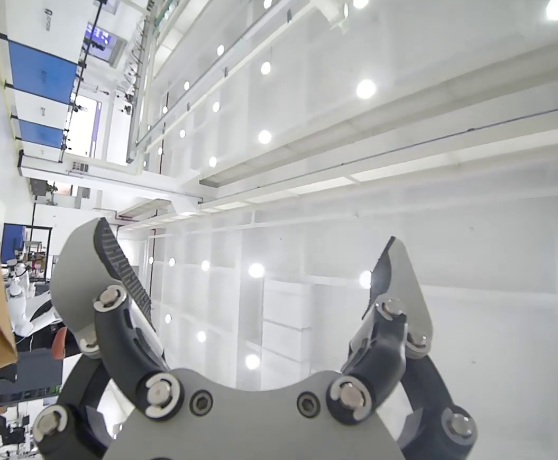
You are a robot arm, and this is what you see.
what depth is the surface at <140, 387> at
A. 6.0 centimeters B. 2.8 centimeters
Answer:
A. 6.0 centimeters
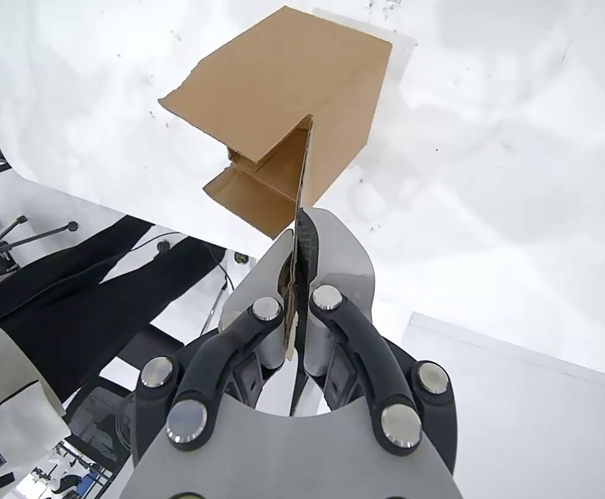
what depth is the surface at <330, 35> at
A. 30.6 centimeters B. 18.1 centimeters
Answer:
B. 18.1 centimeters
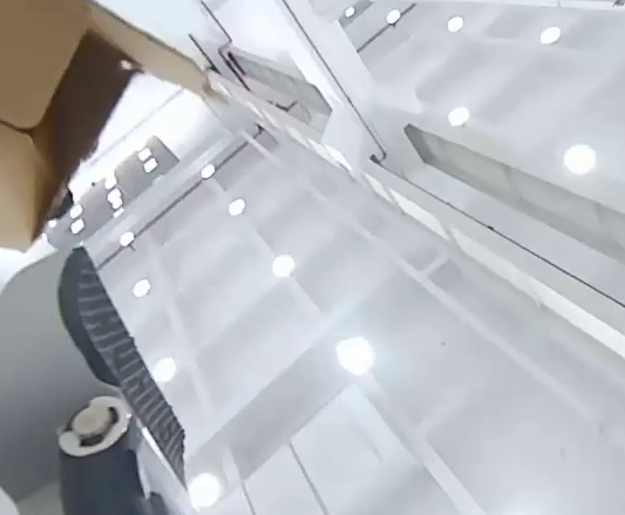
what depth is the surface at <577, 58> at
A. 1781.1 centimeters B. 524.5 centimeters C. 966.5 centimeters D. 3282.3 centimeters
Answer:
B. 524.5 centimeters
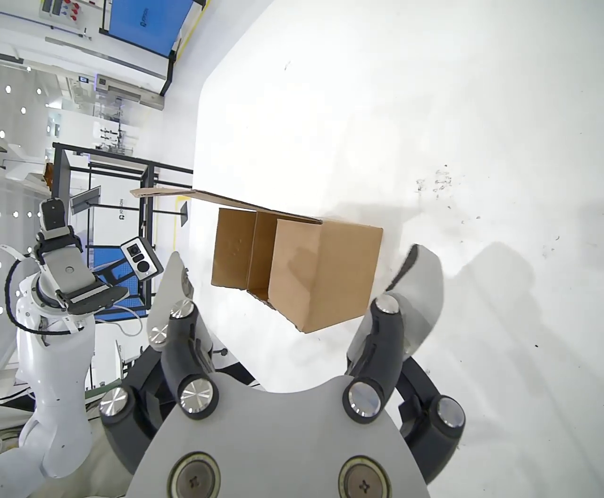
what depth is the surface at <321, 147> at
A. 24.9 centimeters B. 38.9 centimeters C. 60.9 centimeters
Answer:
A. 24.9 centimeters
